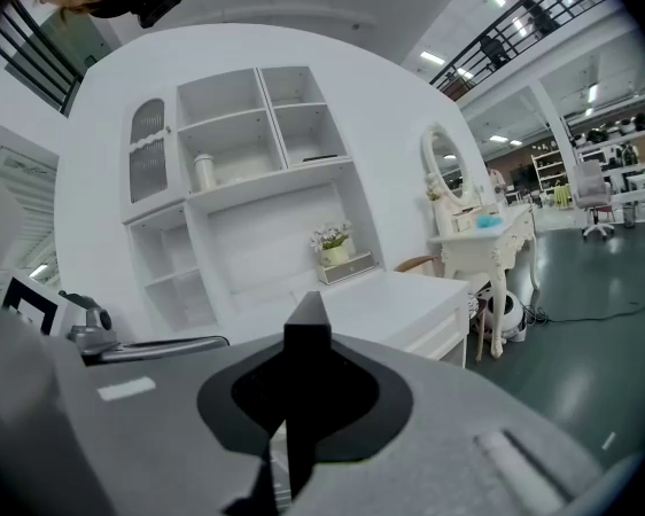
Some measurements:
1. Is the spot at (177, 287) in excess of 40 cm from the lens?
yep
2. Can you measure the spot at (219, 192) to the spot at (310, 248)? Give it in centimetres. Answer in a sentence.
I get 49.6 cm.
3. what is distance between the spot at (308, 96) and the spot at (177, 287)
Give it in centimetres. Tell me briefly.
Around 121.8 cm.
4. How far does the spot at (418, 295) sit from the spot at (401, 329)? Give it in centimetres. Tell me briefly.
Somewhere around 15.4 cm.
5. does the spot at (401, 329) exceed 20 cm in distance from the camera
yep
6. checking depth order, the spot at (424, 290) or the spot at (308, 96) nearer the camera? Answer in a sentence.
The spot at (424, 290) is nearer the lens.
7. How far is the spot at (219, 192) from where the picture was taken? Give it in centimetres. Tell me briefly.
Roughly 55.7 cm.
8. Say how much deeper the spot at (310, 248) sits than the spot at (418, 295). Give it in centimetres. Tell me briefly.
Just about 44.5 cm.
